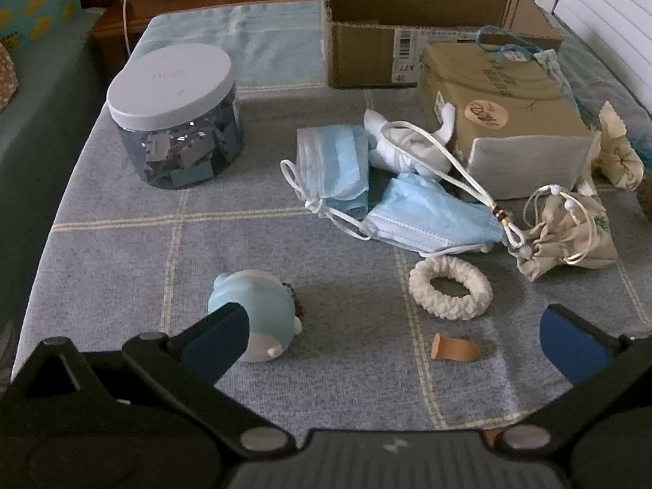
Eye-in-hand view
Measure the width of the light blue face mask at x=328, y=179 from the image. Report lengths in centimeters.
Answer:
It's about 5.4 cm across.
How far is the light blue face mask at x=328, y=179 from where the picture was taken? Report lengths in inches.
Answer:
Roughly 11.4 in.
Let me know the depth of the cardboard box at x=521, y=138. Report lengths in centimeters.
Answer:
28.2 cm from the camera.
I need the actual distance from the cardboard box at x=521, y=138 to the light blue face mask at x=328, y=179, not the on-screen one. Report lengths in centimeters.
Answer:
Somewhere around 12.8 cm.
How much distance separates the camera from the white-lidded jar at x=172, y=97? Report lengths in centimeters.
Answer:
It's roughly 27.2 cm from the lens.
